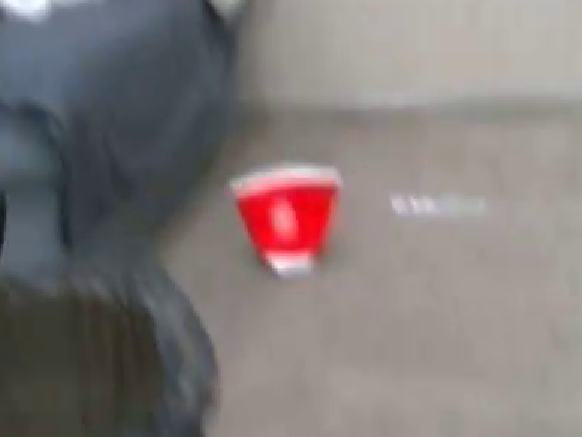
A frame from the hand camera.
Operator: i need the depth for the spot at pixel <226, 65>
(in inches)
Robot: 53.7
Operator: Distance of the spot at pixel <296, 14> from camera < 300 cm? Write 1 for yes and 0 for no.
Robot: 1
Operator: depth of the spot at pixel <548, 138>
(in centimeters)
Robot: 134.8
